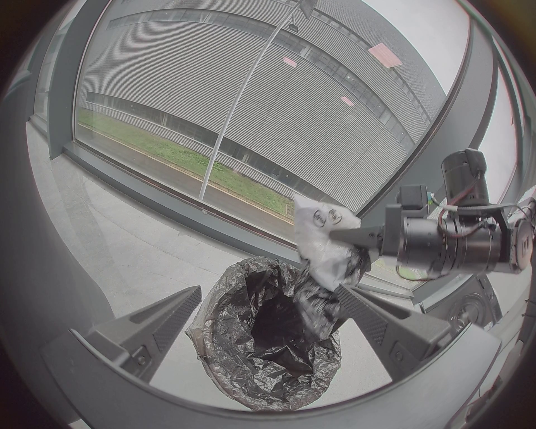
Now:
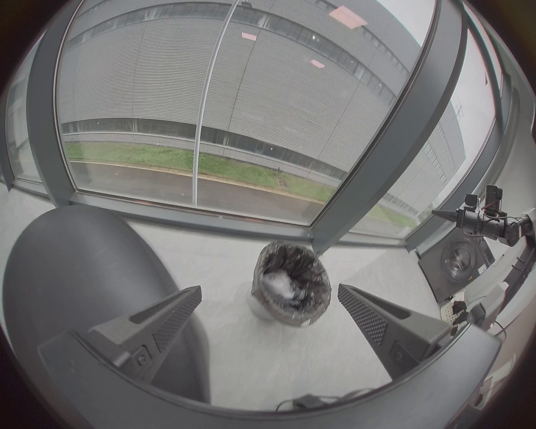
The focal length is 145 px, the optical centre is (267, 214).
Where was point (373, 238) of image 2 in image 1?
[380, 284]
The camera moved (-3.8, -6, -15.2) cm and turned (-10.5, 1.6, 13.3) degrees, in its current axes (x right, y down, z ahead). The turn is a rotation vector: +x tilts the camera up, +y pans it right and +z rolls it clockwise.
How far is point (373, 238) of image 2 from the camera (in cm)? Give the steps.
In image 1: (380, 284)
Lens distortion: too large to triangulate
Depth by eye: about 104.4 cm
